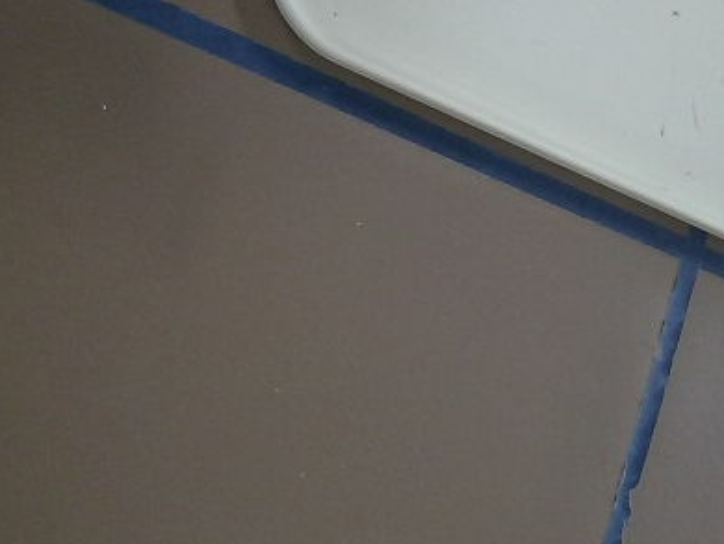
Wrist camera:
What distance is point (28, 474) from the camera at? About 27.0 centimeters.
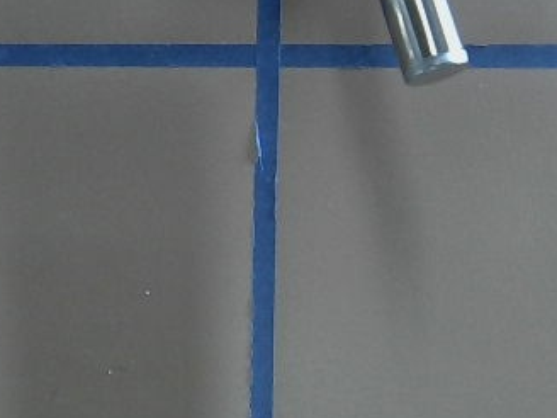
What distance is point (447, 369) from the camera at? About 34.3 centimeters.
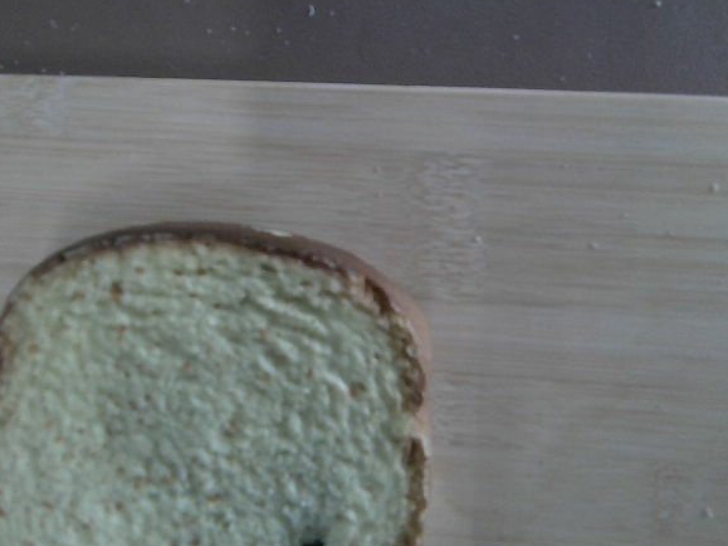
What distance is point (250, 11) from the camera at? About 16.3 centimeters.
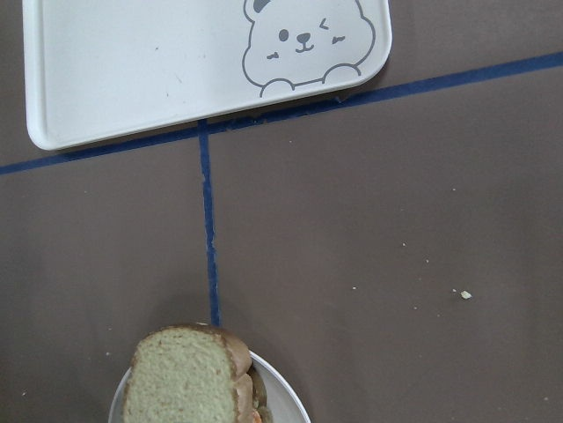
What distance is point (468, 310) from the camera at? About 30.0 centimeters.
